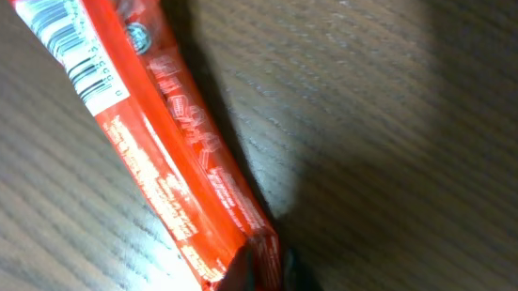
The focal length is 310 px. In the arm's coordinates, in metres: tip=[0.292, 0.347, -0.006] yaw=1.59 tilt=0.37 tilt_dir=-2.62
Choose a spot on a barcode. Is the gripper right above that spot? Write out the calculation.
Barcode: pixel (54, 15)
Spot straight below the gripper: (265, 267)
Error right in the picture: about -0.047 m
Error up in the picture: about 0.072 m
Picture right, in the arm's axes = (cos(yaw), sin(yaw)) = (cos(1.59), sin(1.59)) = (-0.019, 1.000)
Picture up, in the arm's axes = (-sin(yaw), cos(yaw)) = (-1.000, -0.019)
Move = error right * picture right + error up * picture up = -0.047 * (-0.019, 1.000) + 0.072 * (-1.000, -0.019) = (-0.071, -0.048) m
Target = tip + move = (0.292, 0.347) + (-0.071, -0.048) = (0.221, 0.299) m
Distance to move = sqrt((-0.071)^2 + (-0.048)^2) = 0.086 m
Lined up (within 0.02 m)? 0.086 >= 0.02, so no
